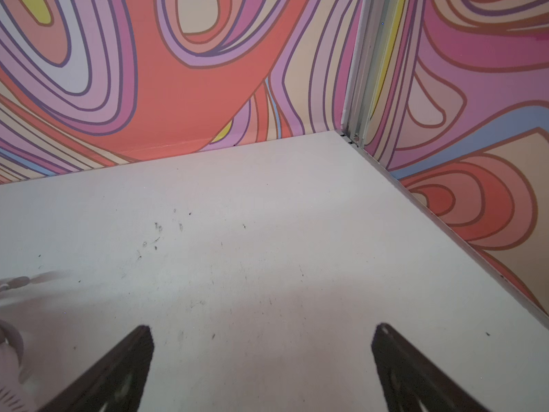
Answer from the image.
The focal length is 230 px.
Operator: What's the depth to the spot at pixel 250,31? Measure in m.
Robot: 0.342m from the camera.
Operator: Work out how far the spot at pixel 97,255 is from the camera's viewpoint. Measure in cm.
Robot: The spot at pixel 97,255 sits about 23.5cm away.
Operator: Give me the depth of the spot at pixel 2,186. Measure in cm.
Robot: About 32.4cm from the camera.
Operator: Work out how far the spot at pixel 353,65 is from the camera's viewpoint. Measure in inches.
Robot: The spot at pixel 353,65 sits about 16.0in away.
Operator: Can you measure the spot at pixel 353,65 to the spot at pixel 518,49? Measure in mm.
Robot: That's roughly 225mm.
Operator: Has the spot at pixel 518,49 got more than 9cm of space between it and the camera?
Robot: Yes.
